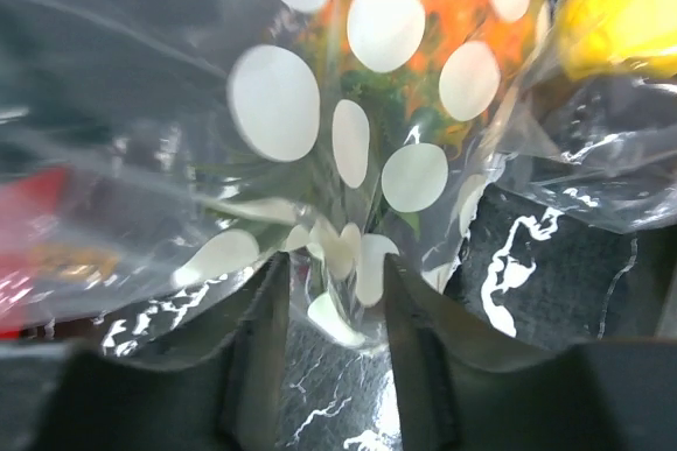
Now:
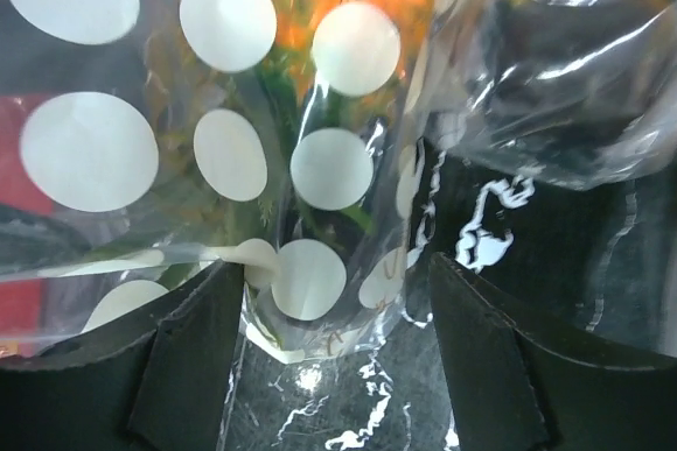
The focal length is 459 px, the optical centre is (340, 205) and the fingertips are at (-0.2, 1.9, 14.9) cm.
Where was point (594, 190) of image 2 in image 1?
[606, 232]
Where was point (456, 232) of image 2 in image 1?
[489, 256]
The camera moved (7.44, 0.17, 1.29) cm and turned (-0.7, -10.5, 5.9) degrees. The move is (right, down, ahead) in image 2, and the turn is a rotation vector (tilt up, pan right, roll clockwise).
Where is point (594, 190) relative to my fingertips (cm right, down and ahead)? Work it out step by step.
Match in image 1: (606, 232)
Lens distortion: small
Without the rotation = (606, 232) rotated by (0.7, 10.5, -5.9) degrees = (734, 194)
Parallax in x = 734 - 594 = 140 px
Pixels from centre = 734 - 340 = 394 px
Depth = (focal length · move right - pixels from centre · move ahead) / parallax = (459 · 7.44 - 394 · 1.29) / 140 = (3414.96 - 508.26) / 140 = 2906.7 / 140 = 20.8 cm
Right of the camera = (x - centre x) · depth / focal length = (594 - 340) · 20.8 / 459 = 11.5 cm
Down from the camera = (y - centre y) · depth / focal length = (190 - 205) · 20.8 / 459 = -0.7 cm
Offset = (right, down, depth) - fingertips = (11.5, -0.7, 20.8) - (-0.2, 1.9, 14.9) = (11.7, -2.6, 5.9) cm
Would closing now pinch that exact spot? no
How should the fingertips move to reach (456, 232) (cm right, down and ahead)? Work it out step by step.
Match in image 1: (489, 256)
Lens distortion: small
Without the rotation = (489, 256) rotated by (0.7, 10.5, -5.9) degrees = (593, 233)
Parallax in x = 593 - 456 = 137 px
Pixels from centre = 593 - 340 = 253 px
Depth = (focal length · move right - pixels from centre · move ahead) / parallax = (459 · 7.44 - 253 · 1.29) / 137 = (3414.96 - 326.37) / 137 = 3088.59 / 137 = 22.5 cm
Right of the camera = (x - centre x) · depth / focal length = (456 - 340) · 22.5 / 459 = 5.7 cm
Down from the camera = (y - centre y) · depth / focal length = (232 - 205) · 22.5 / 459 = 1.3 cm
Offset = (right, down, depth) - fingertips = (5.7, 1.3, 22.5) - (-0.2, 1.9, 14.9) = (5.9, -0.6, 7.6) cm
Would closing now pinch that exact spot? no
